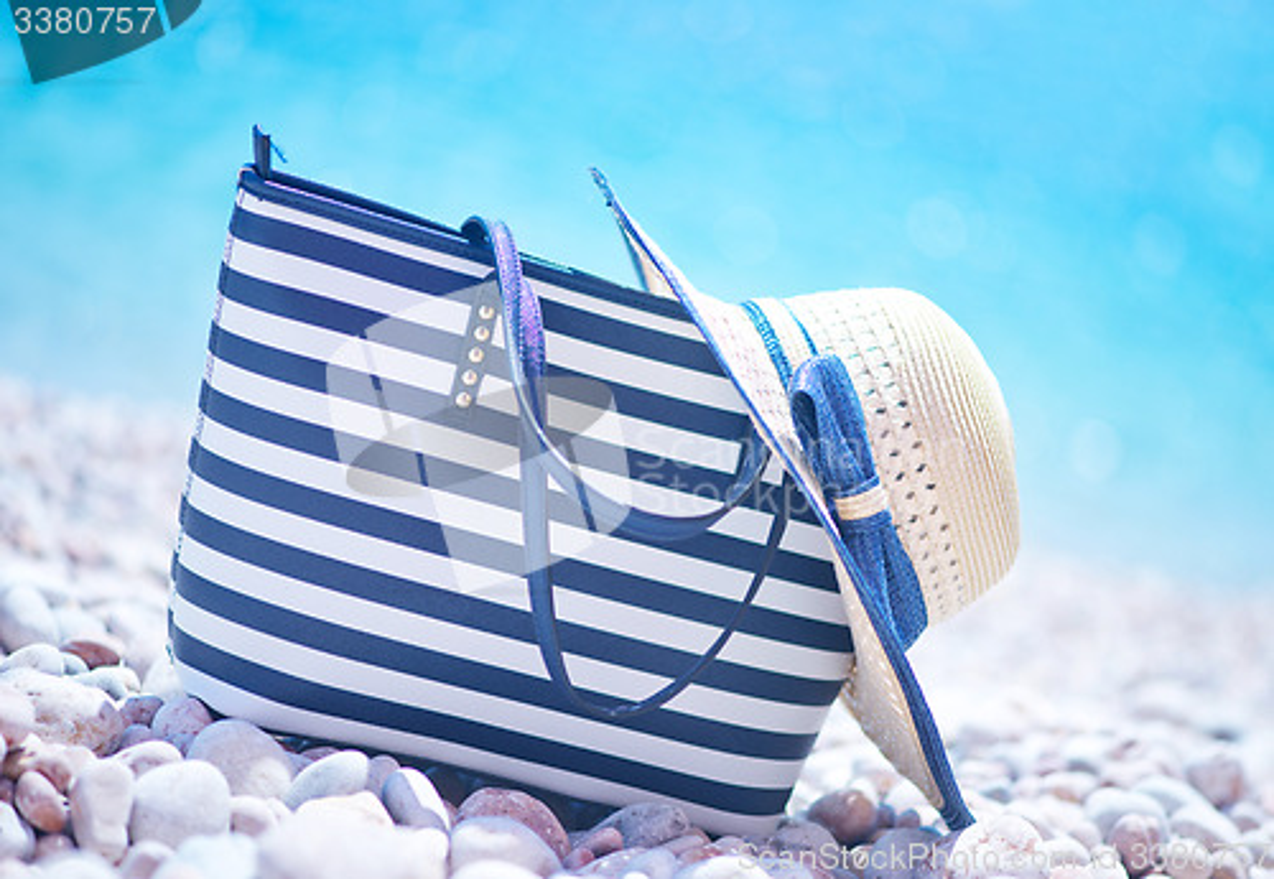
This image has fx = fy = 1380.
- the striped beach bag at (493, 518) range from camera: 741 mm
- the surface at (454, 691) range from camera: 763 mm
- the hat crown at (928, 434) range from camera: 769 mm
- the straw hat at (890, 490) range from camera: 767 mm
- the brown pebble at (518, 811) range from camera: 734 mm
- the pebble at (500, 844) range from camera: 658 mm
